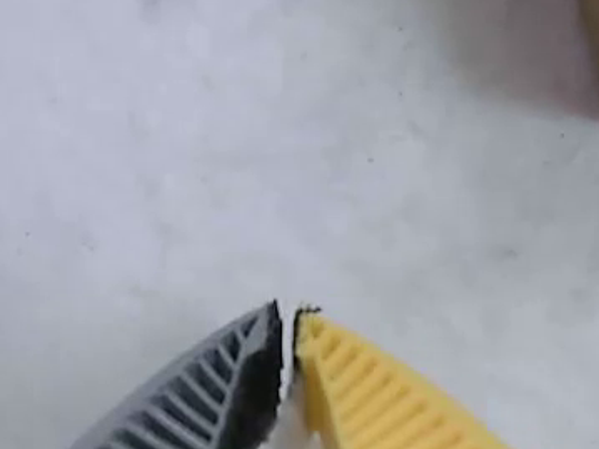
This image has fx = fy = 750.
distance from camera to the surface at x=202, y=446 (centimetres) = 10
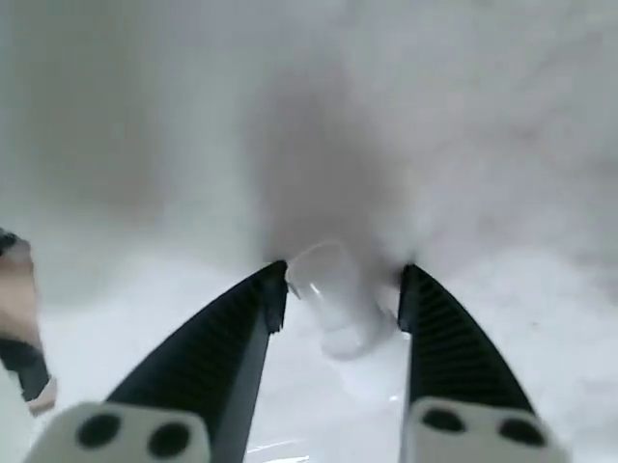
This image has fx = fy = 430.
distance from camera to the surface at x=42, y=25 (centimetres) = 11
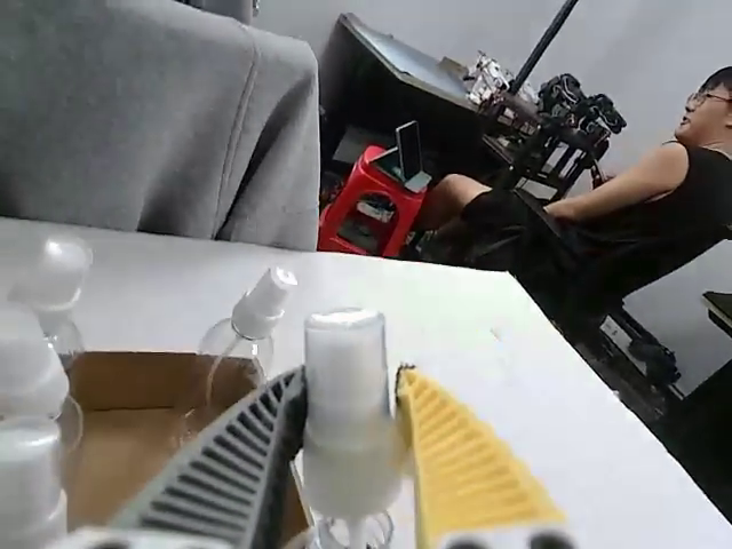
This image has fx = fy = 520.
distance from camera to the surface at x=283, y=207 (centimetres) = 53
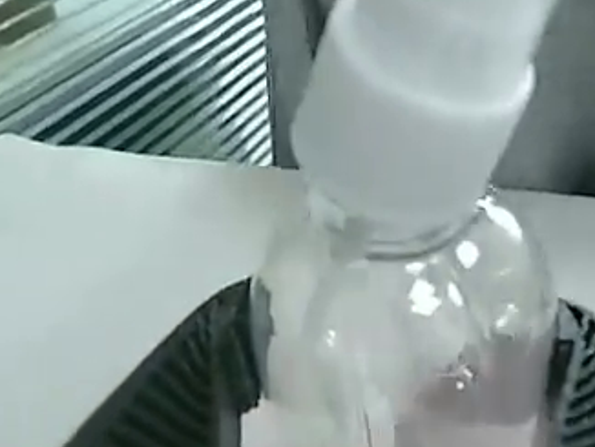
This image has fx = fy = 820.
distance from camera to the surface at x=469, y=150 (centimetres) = 9
